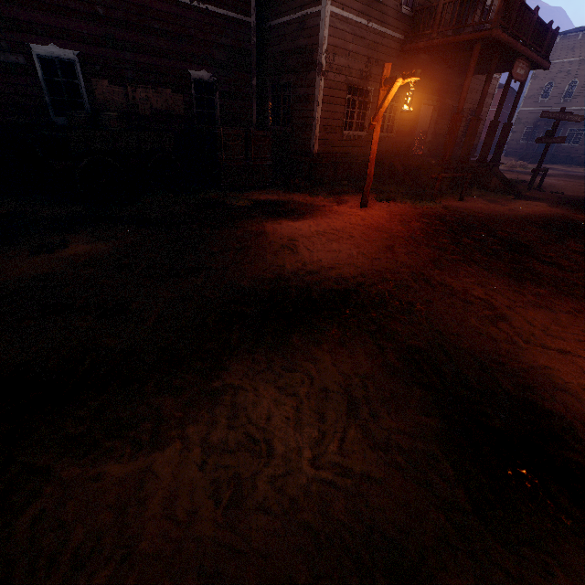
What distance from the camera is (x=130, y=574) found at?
1.43 m

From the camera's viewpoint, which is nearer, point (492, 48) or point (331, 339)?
point (331, 339)

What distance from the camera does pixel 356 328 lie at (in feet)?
10.8

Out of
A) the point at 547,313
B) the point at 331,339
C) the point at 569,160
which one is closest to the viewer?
the point at 331,339

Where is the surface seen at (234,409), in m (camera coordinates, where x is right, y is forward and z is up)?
(-0.46, 2.30, -0.92)

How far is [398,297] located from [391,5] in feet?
37.7

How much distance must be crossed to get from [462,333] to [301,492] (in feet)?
8.44

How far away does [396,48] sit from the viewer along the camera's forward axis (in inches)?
423

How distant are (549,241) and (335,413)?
24.2 ft

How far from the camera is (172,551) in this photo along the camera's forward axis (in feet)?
4.98

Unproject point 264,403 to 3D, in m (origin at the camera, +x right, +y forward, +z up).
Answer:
(-0.22, 2.34, -0.89)

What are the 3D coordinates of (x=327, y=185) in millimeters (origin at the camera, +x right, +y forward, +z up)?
(1354, 11258, 4134)

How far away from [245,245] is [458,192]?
10.5 m

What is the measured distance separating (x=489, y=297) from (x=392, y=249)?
1.99m

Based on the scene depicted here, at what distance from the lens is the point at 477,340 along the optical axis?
3242mm

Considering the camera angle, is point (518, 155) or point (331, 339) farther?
point (518, 155)

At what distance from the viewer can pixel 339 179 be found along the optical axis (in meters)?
11.8

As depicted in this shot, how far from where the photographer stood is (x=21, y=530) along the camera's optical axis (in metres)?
1.54

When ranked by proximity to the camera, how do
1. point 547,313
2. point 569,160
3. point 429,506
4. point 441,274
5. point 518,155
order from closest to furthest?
point 429,506
point 547,313
point 441,274
point 569,160
point 518,155

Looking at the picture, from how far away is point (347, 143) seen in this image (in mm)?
11133

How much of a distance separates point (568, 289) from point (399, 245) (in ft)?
8.70

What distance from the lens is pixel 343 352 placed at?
295cm

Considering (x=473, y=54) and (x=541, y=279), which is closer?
(x=541, y=279)
